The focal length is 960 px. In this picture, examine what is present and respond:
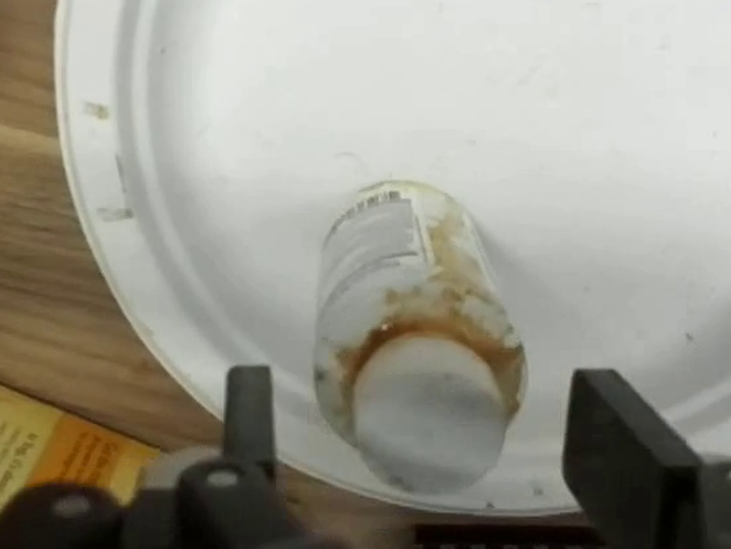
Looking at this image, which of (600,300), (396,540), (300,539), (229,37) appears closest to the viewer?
(300,539)

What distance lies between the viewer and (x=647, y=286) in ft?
0.867

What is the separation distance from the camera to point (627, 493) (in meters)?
0.146

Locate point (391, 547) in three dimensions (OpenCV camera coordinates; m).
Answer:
(0.007, 0.083, 0.294)

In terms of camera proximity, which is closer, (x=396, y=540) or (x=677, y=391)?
(x=677, y=391)

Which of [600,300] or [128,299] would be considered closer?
[128,299]

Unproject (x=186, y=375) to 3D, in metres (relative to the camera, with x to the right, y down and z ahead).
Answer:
(-0.048, 0.027, 0.251)

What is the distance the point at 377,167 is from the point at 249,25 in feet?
0.160

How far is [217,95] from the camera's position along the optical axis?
244 millimetres

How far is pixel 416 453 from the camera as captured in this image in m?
0.176

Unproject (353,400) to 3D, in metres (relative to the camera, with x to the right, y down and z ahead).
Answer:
(-0.003, 0.023, 0.179)

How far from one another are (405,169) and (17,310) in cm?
11.7

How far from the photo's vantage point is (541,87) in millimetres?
245

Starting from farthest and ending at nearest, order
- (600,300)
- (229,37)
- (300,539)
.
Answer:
(600,300) → (229,37) → (300,539)

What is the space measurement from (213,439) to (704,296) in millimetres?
141

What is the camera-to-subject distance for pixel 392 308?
7.18 inches

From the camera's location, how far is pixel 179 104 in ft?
0.793

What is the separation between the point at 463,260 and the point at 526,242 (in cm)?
6.3

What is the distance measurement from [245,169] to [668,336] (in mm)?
121

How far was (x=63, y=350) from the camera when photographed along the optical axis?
0.893 feet

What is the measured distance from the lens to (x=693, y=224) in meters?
0.258

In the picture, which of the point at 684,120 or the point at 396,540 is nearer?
the point at 684,120

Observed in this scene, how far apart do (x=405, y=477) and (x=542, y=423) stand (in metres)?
0.100
